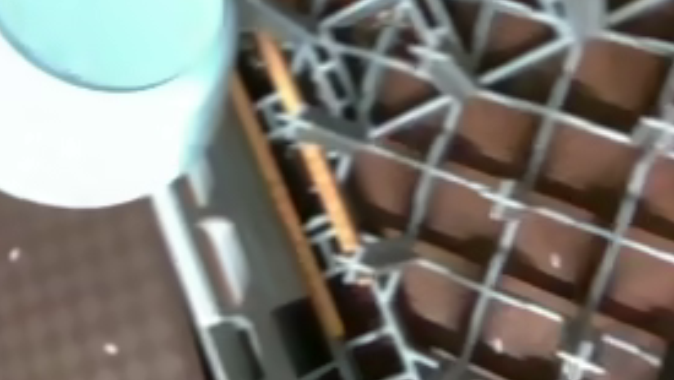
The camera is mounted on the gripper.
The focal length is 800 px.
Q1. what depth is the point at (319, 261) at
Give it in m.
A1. 0.357 meters or so.

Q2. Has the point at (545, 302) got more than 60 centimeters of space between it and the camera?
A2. No.

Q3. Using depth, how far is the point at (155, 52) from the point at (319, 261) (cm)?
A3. Somewhere around 14.1 centimeters.

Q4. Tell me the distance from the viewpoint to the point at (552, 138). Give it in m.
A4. The depth is 0.338 meters.

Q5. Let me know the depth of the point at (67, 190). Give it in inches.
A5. It's about 10.2 inches away.

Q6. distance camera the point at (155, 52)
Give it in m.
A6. Roughly 0.249 meters.

